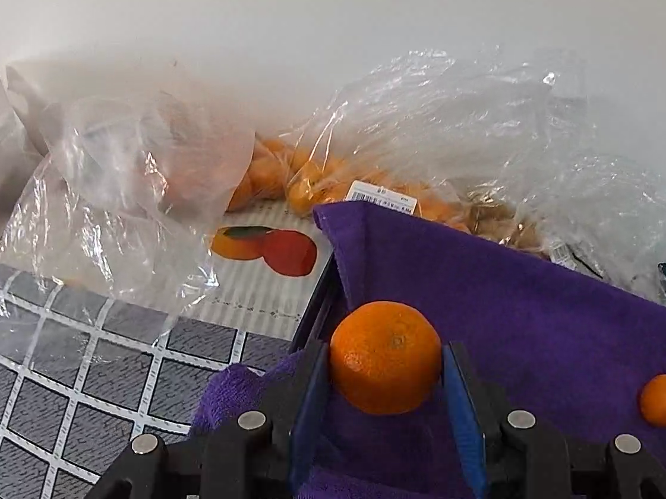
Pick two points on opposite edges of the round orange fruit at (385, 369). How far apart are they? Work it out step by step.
Physical size ≈ 3.8 cm
Opposite edges: (385, 301), (385, 415)
Apparent size = 415 − 301 = 114 px
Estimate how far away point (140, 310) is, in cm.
17.4
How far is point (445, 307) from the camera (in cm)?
25.7
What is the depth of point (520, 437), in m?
0.070
